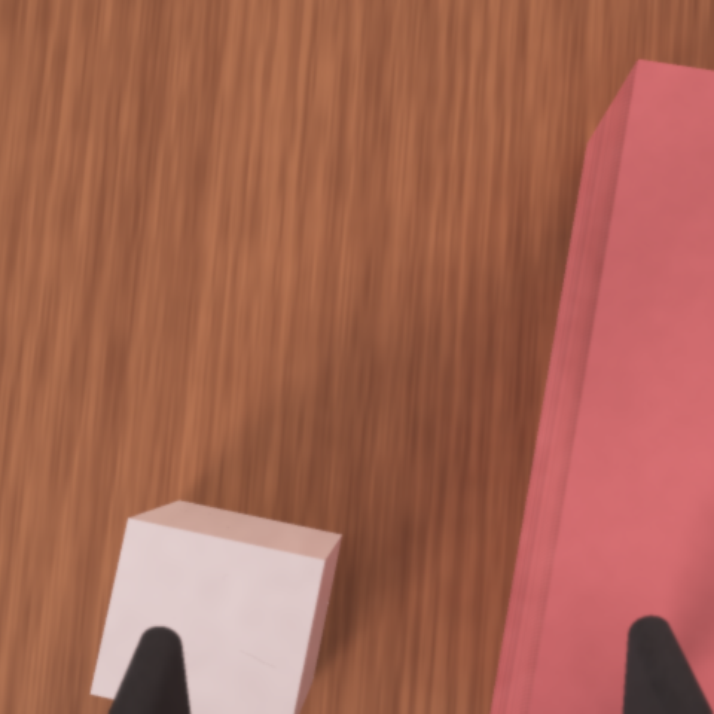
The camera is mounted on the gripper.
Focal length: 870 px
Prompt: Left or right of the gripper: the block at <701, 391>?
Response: Right, I think.

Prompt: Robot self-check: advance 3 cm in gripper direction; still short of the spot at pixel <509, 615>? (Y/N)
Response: Y

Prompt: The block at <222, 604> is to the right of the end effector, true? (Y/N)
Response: N

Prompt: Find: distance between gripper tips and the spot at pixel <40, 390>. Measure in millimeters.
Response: The gap is 100 mm.

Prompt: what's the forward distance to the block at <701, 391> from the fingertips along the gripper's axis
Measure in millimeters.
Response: Estimated 21 mm.

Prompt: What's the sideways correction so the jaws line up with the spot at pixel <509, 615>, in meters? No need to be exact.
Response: I'd say 0.02 m to the right.

